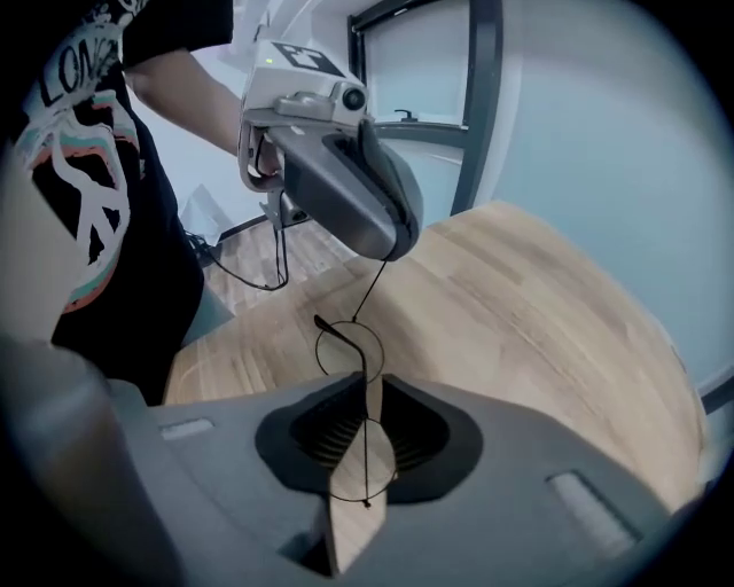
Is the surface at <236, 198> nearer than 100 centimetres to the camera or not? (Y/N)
N.
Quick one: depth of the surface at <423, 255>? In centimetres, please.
Approximately 22 centimetres.
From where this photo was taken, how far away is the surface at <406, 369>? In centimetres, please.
Approximately 13 centimetres.
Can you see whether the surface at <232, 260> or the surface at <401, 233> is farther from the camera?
The surface at <232, 260>.
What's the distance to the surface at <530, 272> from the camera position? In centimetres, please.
Approximately 20 centimetres.
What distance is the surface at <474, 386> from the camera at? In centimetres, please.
Approximately 11 centimetres.
